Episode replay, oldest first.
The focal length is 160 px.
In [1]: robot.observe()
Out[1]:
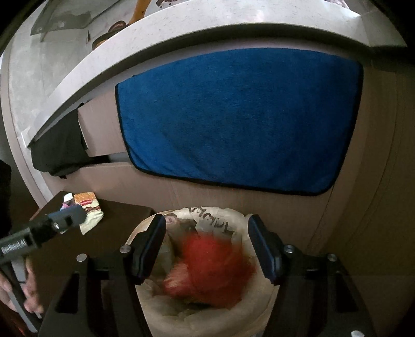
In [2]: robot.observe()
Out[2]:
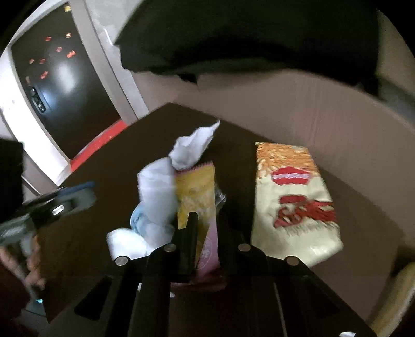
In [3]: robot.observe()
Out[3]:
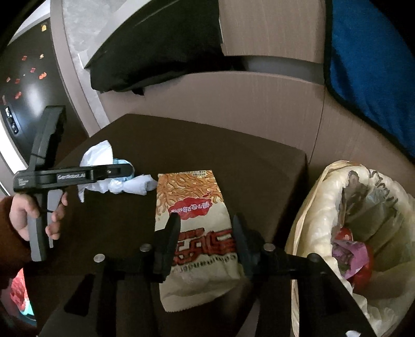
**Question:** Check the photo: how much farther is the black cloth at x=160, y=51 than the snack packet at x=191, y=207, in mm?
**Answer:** 75mm.

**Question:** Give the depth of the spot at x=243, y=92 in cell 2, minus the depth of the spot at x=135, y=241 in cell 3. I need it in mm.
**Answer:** 43mm.

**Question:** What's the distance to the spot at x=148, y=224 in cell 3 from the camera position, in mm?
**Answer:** 175mm.

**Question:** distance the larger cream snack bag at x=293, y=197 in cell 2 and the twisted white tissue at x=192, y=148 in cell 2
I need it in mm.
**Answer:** 132mm.

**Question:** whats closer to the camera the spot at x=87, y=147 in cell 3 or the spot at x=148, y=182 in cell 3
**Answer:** The spot at x=148, y=182 in cell 3.

